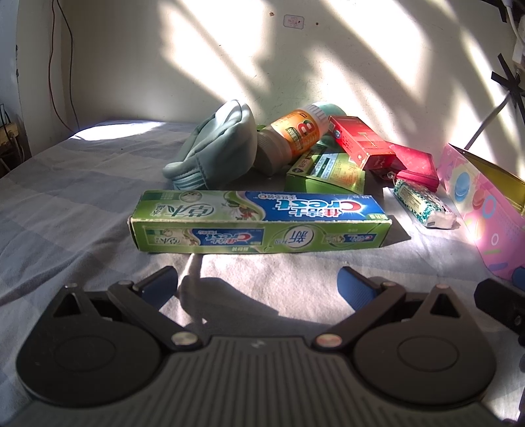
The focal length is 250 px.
What's the minimum gripper opening that fits around the green box at (166, 221)? A rough figure will do. Tell me briefly. Answer: I'd say 48 millimetres.
Could you estimate how far the red box at (360, 141) is from the camera? A rough figure will do. Tell me briefly. Answer: That's 268 millimetres.
distance camera the green box at (166, 221)
A rough figure will do. Tell me briefly. Answer: Depth: 158 millimetres.
Report the point-to-point distance between the green box at (166, 221) and the red box at (360, 141). A rough figure will do. Tell me briefly. Answer: Estimated: 233 millimetres.
